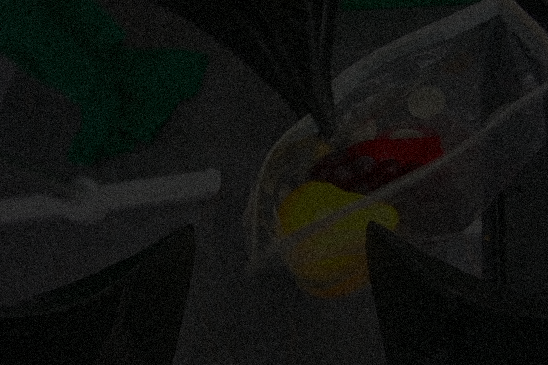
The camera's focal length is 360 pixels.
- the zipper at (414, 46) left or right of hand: right
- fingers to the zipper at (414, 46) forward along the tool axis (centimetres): 11.3
